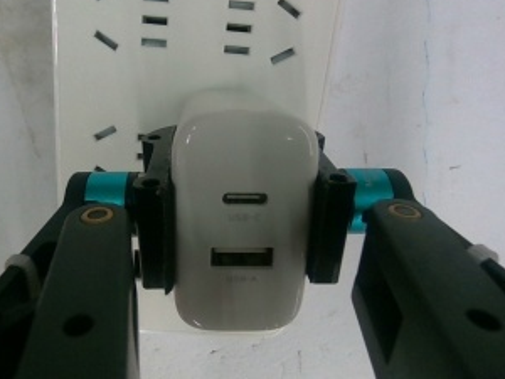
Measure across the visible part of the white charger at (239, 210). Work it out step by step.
Physical size ≈ 3.2 cm
Edge pixels: (175, 210), (310, 210)
Size in the image = 310 - 175 = 135 px
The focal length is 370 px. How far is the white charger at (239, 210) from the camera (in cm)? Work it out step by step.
Depth = focal length · physical size / size in the image = 370 · 3.2 / 135 = 8.8 cm
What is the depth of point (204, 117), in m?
0.082
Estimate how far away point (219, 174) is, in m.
0.084
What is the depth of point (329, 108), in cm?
14.5
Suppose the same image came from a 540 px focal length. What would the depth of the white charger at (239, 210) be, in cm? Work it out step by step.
Depth = focal length · physical size / size in the image = 540 · 3.2 / 135 = 12.8 cm
